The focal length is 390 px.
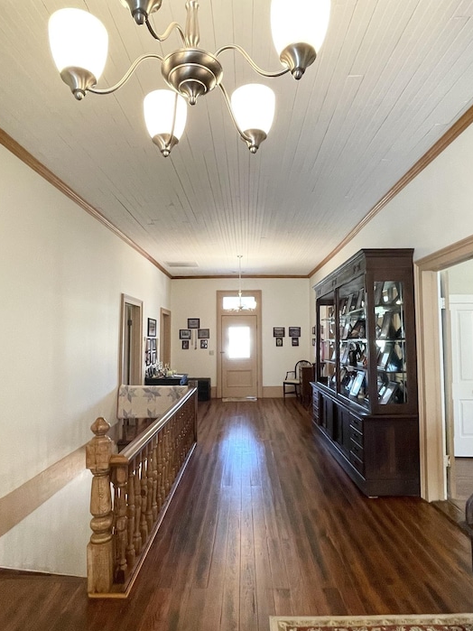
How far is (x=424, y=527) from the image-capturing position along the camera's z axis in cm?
312

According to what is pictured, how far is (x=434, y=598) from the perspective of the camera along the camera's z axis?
7.36ft

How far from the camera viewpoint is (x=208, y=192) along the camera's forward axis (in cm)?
440

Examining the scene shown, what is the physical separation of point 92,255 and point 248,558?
3.92m

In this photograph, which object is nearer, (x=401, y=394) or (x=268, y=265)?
(x=401, y=394)

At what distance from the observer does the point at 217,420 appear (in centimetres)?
735

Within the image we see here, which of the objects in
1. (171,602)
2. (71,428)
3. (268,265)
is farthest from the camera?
(268,265)

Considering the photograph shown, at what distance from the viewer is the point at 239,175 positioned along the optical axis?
12.9 ft

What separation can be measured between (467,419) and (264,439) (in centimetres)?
271

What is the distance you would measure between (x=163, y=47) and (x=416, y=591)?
3.47 metres

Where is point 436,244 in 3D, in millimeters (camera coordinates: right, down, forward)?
(1767, -633, 3451)

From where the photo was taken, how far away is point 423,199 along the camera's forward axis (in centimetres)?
368

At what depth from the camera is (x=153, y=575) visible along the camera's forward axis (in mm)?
2457

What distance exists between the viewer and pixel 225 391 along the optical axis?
10038 millimetres

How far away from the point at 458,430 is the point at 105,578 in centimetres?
427

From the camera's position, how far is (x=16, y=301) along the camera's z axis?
11.0ft

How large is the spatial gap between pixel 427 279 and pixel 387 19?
93.4 inches

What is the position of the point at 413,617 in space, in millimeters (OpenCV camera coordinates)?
(931, 1587, 2065)

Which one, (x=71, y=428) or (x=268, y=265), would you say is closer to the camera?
(x=71, y=428)

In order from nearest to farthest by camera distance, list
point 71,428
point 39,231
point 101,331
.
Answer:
point 39,231, point 71,428, point 101,331

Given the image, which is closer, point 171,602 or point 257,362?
point 171,602

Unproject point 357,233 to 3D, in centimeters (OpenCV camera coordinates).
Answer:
(184, -125, 592)

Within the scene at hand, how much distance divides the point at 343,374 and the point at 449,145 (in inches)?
116
